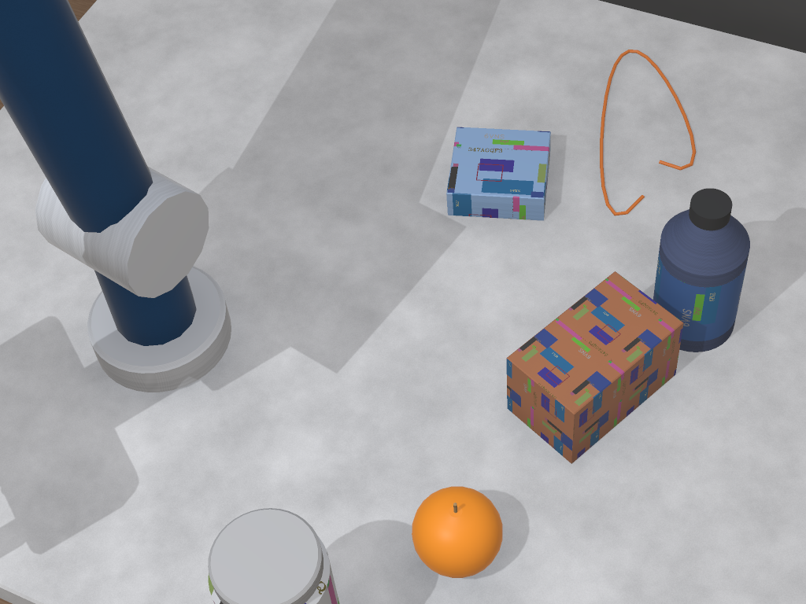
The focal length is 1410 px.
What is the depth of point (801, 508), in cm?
102.8
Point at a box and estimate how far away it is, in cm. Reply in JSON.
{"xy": [499, 174], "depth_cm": 120.8}
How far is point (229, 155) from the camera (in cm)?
128.4
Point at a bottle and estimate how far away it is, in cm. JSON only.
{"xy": [703, 270], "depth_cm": 103.9}
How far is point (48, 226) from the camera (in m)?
1.029
